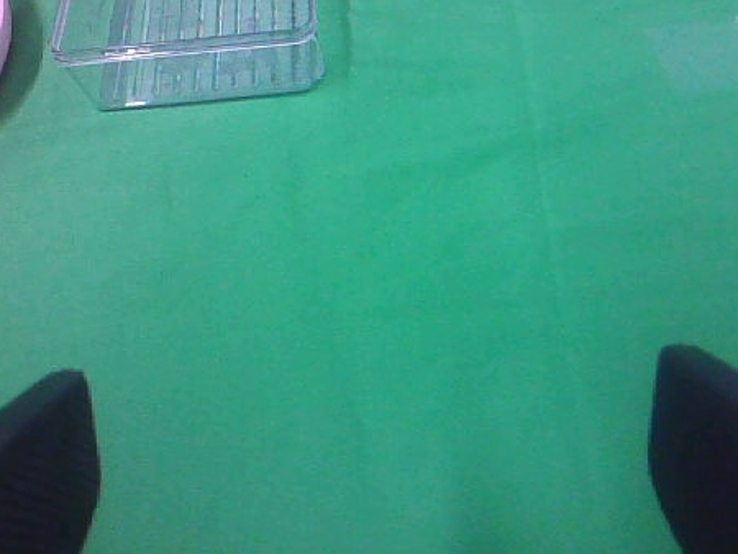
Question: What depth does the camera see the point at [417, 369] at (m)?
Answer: 0.352 metres

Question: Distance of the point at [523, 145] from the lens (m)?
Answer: 0.405 metres

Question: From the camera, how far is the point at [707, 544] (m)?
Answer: 0.109 metres

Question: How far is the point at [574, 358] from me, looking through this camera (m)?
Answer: 0.350 metres

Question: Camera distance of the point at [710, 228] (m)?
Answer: 0.375 metres

